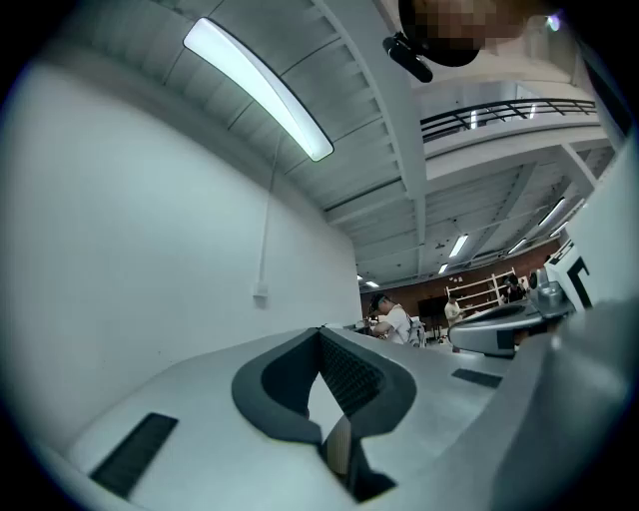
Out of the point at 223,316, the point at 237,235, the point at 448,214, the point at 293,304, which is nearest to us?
the point at 223,316

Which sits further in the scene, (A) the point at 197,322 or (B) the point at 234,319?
(B) the point at 234,319

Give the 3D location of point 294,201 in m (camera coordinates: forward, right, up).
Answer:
(1.492, -0.257, 0.559)

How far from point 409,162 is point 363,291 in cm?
378.1

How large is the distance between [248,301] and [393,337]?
4.821ft

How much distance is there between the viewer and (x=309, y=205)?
1728 millimetres

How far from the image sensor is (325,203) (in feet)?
6.36

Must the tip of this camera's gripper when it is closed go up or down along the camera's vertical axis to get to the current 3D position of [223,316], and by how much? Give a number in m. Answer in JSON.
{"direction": "down", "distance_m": 0.269}

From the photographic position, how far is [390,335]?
141.2 cm

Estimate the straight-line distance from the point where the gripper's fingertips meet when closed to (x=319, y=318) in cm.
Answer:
134.4

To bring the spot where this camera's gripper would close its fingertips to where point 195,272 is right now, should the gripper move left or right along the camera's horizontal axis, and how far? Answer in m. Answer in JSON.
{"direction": "left", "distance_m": 0.617}

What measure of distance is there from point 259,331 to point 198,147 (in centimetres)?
126.3

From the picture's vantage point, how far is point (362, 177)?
155.6cm

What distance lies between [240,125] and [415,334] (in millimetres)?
2633

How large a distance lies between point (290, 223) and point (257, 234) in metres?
0.41

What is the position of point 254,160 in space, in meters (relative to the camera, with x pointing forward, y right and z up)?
(1.130, -0.566, 0.831)

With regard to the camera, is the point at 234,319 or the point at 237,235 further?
the point at 237,235

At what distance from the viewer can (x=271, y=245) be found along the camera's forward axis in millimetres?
1099

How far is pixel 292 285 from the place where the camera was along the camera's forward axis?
46.24 inches

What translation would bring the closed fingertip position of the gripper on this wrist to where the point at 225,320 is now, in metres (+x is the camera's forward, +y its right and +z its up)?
(0.571, -0.500, -0.292)

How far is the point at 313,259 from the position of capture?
1.51 meters

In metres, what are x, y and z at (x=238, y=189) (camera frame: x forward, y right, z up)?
(0.945, -0.572, 0.469)

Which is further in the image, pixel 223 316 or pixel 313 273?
pixel 313 273

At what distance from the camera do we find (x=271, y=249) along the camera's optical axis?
1.09 metres

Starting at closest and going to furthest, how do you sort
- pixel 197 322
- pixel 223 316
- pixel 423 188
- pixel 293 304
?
pixel 197 322 → pixel 223 316 → pixel 293 304 → pixel 423 188

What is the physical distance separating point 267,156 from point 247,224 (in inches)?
31.48

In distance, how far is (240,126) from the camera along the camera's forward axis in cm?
94.3
